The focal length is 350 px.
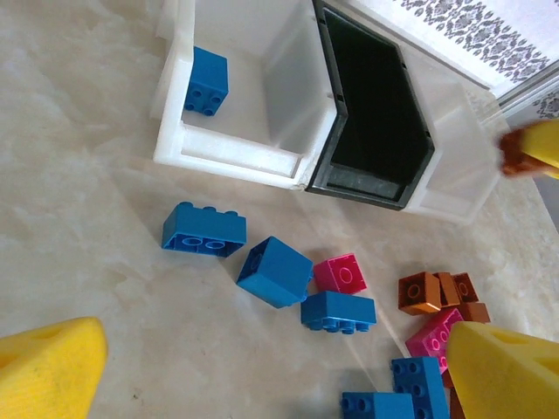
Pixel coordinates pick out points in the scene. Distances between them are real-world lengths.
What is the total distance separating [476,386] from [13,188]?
0.237 m

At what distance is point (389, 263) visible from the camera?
1.125 ft

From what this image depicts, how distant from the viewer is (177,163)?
23.0cm

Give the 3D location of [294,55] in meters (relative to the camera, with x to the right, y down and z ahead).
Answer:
(0.019, -0.142, 0.309)

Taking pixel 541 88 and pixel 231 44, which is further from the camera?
pixel 541 88

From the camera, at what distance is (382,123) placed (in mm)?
368

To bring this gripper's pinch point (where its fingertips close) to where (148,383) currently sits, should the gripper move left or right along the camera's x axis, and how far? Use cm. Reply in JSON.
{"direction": "left", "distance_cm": 7.2}

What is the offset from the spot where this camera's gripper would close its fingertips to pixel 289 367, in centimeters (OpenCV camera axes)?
(1.0, 7.6, 14.8)

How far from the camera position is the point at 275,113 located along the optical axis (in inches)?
12.66

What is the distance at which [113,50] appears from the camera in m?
0.273

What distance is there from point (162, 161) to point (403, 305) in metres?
0.251

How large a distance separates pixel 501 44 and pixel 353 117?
0.482 m

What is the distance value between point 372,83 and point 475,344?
1.177 feet

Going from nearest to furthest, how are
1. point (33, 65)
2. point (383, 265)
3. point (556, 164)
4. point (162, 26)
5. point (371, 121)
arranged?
point (556, 164) < point (33, 65) < point (162, 26) < point (383, 265) < point (371, 121)

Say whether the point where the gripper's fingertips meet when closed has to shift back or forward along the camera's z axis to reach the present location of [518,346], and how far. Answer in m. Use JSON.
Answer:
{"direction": "back", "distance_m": 0.019}

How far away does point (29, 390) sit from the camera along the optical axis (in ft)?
0.217

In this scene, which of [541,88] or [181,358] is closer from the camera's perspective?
[181,358]

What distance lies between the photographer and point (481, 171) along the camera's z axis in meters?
0.390

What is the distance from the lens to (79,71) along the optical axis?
0.249 m

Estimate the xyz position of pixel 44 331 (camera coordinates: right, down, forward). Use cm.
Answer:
(-5.6, 2.9, 8.2)

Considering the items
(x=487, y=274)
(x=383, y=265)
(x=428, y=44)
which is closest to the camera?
(x=383, y=265)

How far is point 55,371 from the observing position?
7.4cm

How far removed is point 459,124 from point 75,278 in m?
0.437

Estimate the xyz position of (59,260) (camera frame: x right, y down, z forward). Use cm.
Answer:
(-12.2, 2.8, 19.5)

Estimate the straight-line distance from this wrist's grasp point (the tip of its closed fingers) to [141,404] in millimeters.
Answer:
139

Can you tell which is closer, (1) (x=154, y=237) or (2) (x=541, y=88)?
(1) (x=154, y=237)

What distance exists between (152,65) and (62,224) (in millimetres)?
158
